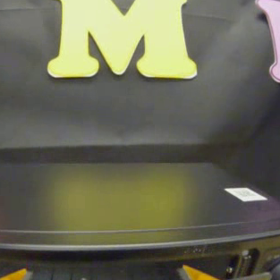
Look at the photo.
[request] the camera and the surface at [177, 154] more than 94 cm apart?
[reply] nope
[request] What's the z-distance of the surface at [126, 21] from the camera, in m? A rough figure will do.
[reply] ~0.66 m
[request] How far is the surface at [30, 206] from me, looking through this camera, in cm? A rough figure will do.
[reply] ~22 cm
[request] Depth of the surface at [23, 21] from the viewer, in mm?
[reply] ~608 mm
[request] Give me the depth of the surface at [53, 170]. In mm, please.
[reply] ~340 mm
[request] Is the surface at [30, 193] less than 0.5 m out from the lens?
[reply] yep
